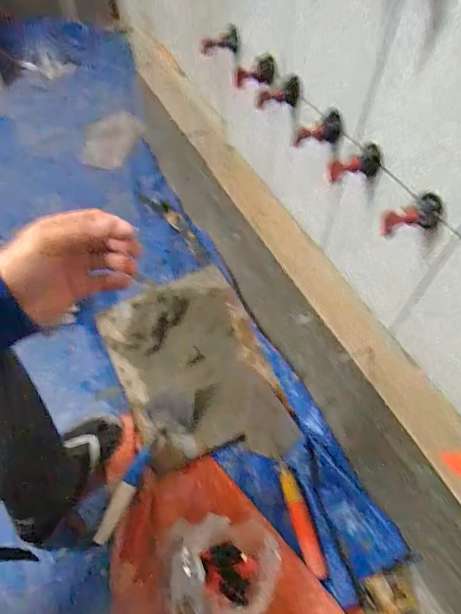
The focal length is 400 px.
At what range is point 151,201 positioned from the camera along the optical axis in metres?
1.17

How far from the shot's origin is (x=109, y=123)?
4.027ft

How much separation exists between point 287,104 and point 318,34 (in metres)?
0.08

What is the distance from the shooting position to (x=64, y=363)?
879mm

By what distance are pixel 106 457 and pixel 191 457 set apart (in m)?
0.17

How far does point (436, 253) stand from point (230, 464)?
1.763 ft

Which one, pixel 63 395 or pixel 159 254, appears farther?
pixel 159 254

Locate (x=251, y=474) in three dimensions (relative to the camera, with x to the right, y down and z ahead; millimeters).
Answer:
(35, 332, 742)

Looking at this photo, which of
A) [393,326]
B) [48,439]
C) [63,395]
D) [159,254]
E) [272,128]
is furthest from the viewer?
[159,254]

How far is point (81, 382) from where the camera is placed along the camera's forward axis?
86.1cm

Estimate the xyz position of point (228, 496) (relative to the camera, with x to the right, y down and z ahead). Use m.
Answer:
(-0.008, 0.365, 0.714)

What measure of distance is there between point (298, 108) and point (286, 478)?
60.3cm

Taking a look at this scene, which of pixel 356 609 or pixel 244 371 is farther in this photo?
pixel 244 371

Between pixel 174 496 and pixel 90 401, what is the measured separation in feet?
0.93

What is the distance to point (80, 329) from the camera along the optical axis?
3.029ft

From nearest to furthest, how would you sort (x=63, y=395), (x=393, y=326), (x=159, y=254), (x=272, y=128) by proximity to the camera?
(x=393, y=326), (x=272, y=128), (x=63, y=395), (x=159, y=254)

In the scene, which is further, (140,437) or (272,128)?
(140,437)

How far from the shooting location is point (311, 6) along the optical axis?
0.49 metres

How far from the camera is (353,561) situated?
63.8 centimetres

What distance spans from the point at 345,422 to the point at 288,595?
0.988 ft

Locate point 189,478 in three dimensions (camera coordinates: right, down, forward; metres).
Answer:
(-0.083, 0.336, 0.725)

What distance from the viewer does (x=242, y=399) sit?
2.694ft

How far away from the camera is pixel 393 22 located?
1.234 feet
